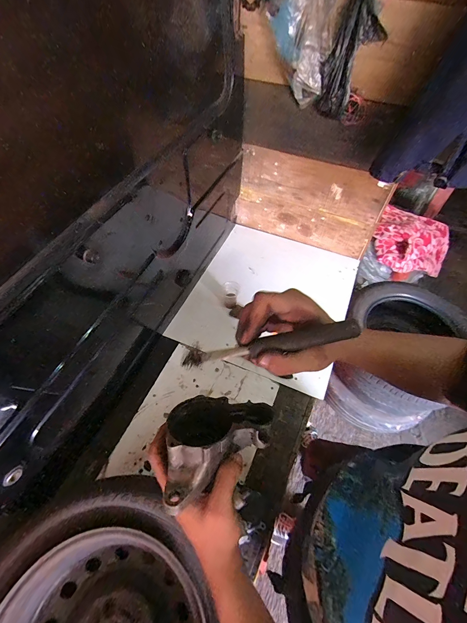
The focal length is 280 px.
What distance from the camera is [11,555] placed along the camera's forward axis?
0.53 meters

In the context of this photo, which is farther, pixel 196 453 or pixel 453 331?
pixel 453 331

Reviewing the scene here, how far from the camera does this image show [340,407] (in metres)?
1.35

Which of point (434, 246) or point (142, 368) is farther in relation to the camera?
point (434, 246)

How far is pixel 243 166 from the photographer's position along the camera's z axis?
105.3cm

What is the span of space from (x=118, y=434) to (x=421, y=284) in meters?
2.04

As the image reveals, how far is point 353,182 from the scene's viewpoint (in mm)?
936

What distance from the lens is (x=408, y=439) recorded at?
141.5 cm

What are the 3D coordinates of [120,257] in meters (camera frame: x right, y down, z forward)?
(-0.344, -0.165, 0.863)

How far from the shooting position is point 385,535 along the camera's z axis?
0.28 meters

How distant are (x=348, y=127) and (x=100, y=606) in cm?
128.7

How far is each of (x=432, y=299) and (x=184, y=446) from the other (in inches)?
54.01

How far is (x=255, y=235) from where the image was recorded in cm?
126.6

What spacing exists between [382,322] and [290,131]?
35.88 inches

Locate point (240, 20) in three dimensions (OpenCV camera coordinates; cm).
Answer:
(2.0, -77.2, 75.2)

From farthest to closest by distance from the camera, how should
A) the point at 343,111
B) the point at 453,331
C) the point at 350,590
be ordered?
1. the point at 453,331
2. the point at 343,111
3. the point at 350,590

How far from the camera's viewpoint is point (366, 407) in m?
1.29

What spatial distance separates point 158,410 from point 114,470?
0.18m

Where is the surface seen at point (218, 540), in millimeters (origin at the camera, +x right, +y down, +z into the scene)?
(-15, 230, 285)

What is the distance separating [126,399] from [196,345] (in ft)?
0.90

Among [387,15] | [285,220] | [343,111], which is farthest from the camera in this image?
[285,220]

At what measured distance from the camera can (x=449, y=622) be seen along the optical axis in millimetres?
178

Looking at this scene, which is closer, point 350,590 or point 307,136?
point 350,590
